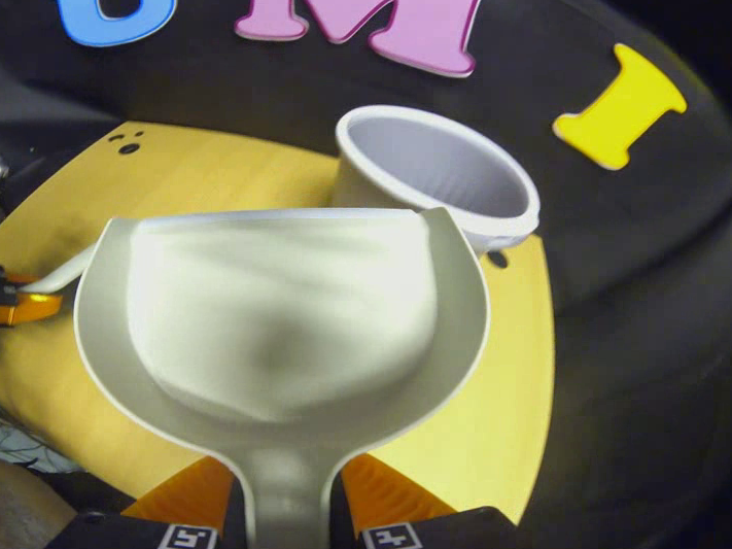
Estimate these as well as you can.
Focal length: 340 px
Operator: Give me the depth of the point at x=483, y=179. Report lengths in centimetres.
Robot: about 39.3 centimeters
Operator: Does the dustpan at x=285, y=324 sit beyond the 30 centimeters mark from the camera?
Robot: nope
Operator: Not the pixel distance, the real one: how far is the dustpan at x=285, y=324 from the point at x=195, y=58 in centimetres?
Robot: about 59.6 centimeters
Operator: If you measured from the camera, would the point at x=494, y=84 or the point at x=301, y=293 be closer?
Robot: the point at x=301, y=293
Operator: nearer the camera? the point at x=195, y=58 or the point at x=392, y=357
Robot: the point at x=392, y=357
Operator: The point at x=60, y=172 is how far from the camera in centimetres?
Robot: about 49.8 centimeters
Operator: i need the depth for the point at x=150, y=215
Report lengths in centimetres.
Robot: about 47.5 centimeters
